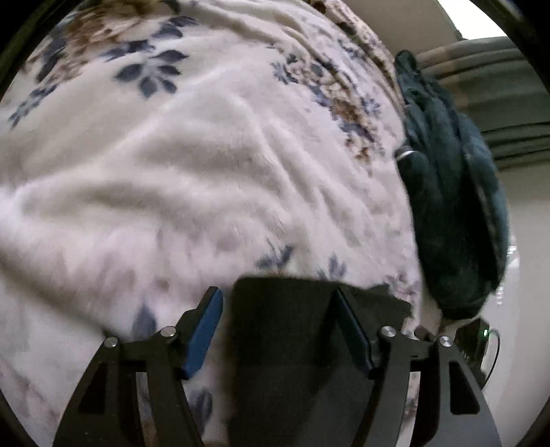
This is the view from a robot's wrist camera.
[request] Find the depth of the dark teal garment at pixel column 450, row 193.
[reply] 33 centimeters
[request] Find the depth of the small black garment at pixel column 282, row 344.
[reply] 11 centimeters
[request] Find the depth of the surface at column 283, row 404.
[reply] 10 centimeters
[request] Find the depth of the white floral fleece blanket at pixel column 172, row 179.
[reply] 10 centimeters
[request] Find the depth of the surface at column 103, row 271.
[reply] 7 centimeters
